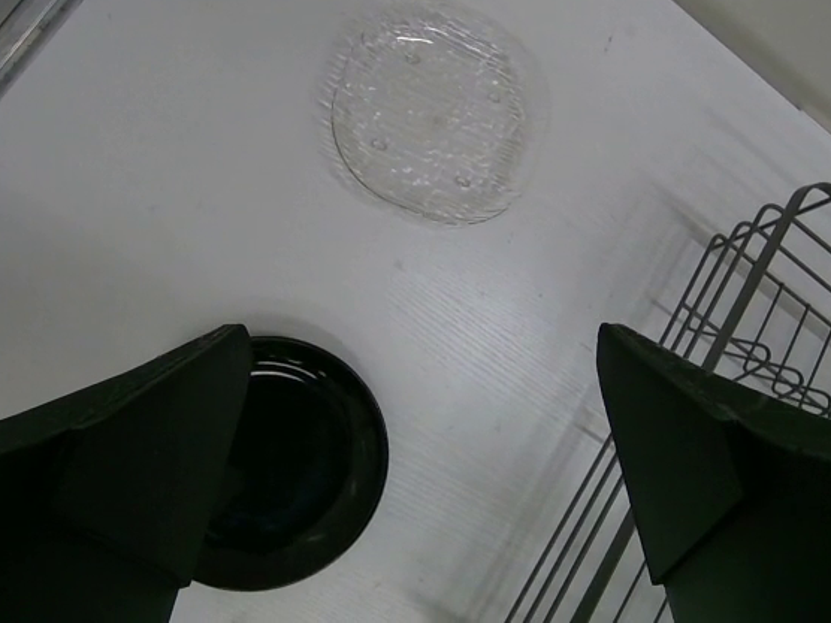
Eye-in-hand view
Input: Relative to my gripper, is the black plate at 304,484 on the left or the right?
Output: left
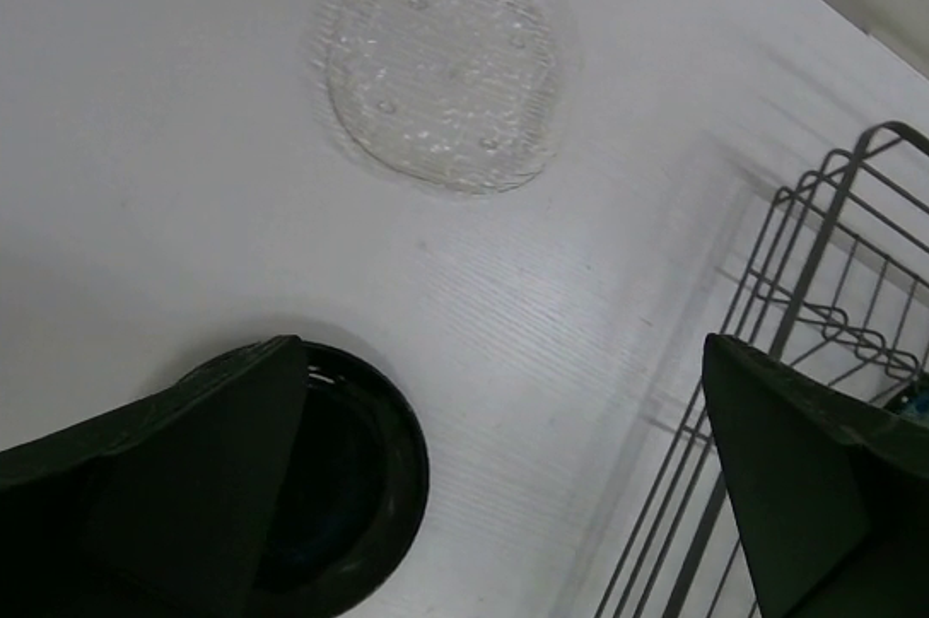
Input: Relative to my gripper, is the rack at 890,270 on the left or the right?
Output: right
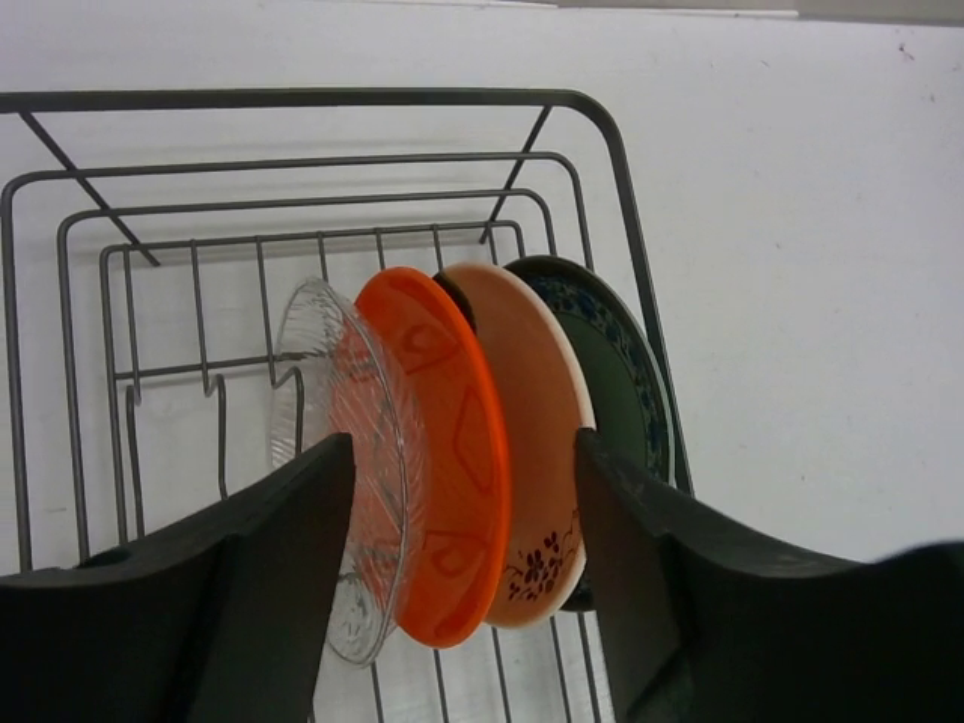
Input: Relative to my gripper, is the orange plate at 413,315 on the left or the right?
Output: left
